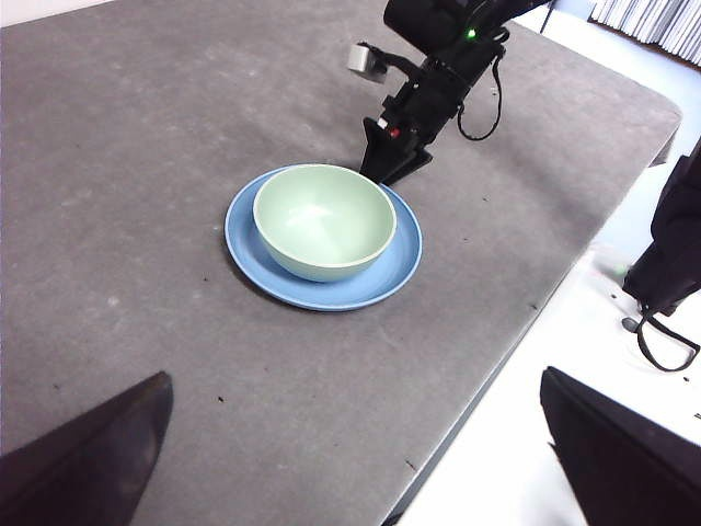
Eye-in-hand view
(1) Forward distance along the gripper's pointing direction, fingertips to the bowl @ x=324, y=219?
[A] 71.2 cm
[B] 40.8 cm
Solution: B
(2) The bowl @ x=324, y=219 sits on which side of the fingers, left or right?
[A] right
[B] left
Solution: B
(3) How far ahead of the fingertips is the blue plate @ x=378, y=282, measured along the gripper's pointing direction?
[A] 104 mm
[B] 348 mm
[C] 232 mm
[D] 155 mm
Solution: B
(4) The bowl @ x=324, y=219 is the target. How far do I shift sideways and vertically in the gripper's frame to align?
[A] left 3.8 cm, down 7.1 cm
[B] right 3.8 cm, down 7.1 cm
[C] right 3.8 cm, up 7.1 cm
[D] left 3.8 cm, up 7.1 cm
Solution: A
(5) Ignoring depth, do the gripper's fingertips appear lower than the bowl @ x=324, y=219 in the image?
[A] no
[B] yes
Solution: B
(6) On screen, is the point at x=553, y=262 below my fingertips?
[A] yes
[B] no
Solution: B
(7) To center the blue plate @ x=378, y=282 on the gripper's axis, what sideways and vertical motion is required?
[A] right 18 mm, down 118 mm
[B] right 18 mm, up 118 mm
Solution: A
